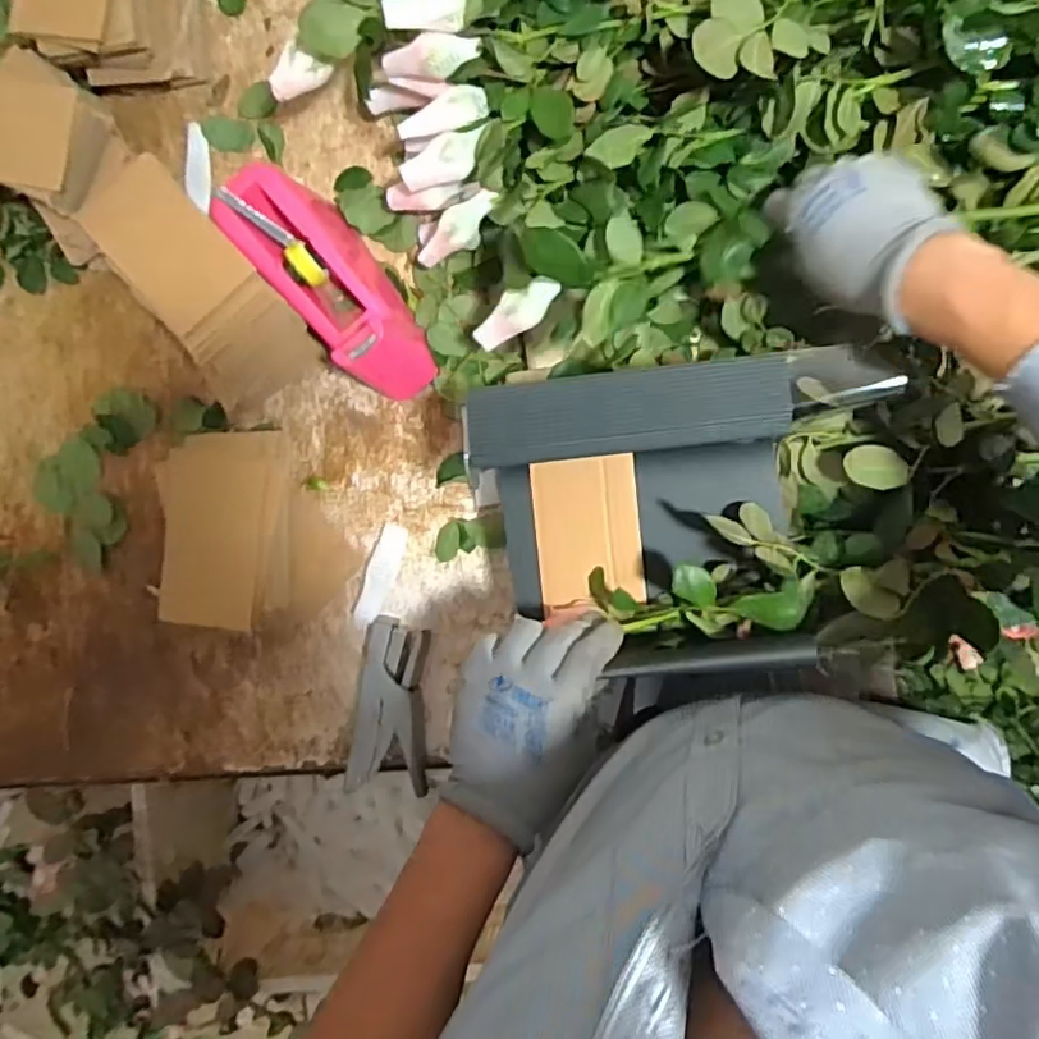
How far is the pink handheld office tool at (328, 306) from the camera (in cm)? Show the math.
Edges: (235, 172), (422, 392)
True span across the view ≈ 24.5 cm
Span in the image = √((422 − 235)² + (392 − 172)²) = 289 px
Focal length ≈ 730 px
Depth = focal length × true span ÷ span in the image = 730 × 24.5 ÷ 289 = 61.9 cm
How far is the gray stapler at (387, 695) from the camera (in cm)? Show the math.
Edges: (383, 614), (366, 784)
True span across the view ≈ 15.0 cm
Span in the image = √((383 − 366)² + (784 − 614)²) = 171 px
Depth = focal length × true span ÷ span in the image = 730 × 15.0 ÷ 171 = 64.0 cm
